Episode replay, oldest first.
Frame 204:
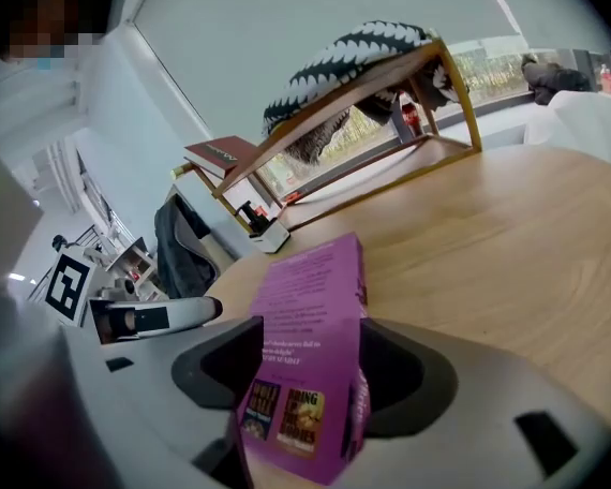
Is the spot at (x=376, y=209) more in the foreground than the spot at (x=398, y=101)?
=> yes
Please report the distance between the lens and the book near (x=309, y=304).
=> 16 cm
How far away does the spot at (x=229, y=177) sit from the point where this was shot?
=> 39 cm
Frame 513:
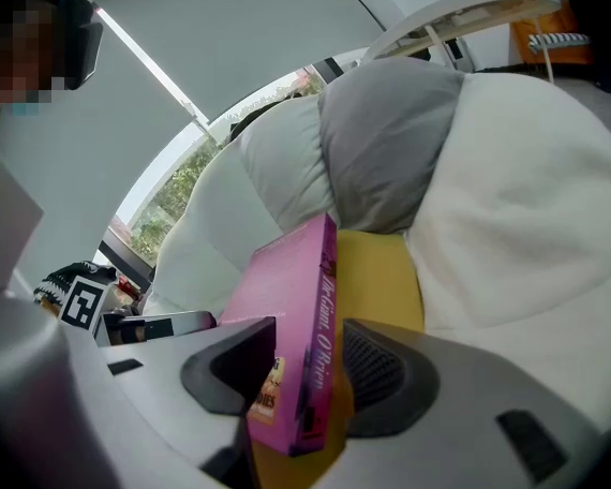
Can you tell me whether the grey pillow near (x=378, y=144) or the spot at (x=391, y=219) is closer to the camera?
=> the grey pillow near (x=378, y=144)
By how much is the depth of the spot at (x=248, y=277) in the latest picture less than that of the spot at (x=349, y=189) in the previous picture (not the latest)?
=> 27 cm
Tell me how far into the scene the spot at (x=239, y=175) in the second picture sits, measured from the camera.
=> 36 cm
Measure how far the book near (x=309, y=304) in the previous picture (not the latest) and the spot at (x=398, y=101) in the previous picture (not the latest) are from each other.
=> 72 cm
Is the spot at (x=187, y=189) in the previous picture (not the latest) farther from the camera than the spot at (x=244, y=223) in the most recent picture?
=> yes
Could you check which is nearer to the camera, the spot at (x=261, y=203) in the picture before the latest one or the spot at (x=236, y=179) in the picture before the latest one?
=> the spot at (x=236, y=179) in the picture before the latest one
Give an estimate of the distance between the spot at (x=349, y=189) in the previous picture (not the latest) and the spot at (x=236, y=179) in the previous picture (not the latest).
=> 33 cm
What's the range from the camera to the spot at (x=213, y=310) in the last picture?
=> 35 cm
